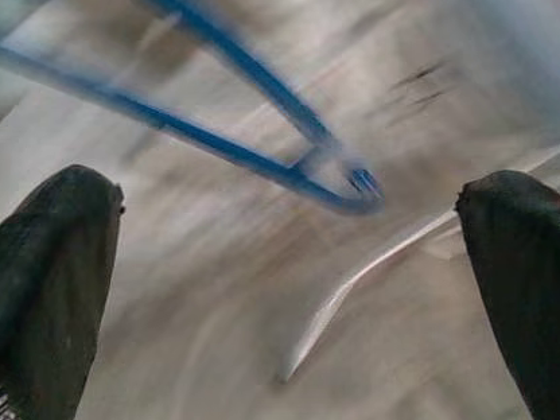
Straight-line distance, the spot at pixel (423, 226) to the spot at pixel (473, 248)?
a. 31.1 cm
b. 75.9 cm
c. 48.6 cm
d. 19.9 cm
b. 75.9 cm
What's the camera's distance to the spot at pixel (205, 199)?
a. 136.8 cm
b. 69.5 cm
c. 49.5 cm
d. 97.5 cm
d. 97.5 cm
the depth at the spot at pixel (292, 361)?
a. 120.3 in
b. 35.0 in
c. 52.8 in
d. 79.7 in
b. 35.0 in
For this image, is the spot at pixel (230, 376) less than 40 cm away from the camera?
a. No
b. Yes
a. No
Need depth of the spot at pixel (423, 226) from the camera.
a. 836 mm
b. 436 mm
a. 836 mm
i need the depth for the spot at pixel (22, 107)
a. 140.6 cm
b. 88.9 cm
b. 88.9 cm
